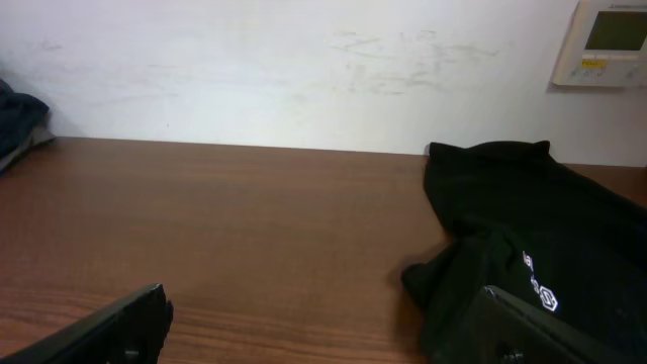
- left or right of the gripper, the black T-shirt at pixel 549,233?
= right
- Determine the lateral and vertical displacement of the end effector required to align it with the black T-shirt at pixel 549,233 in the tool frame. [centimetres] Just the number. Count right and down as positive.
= 27.2, 14.7
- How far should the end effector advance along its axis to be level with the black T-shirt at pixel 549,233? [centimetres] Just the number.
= 25.8
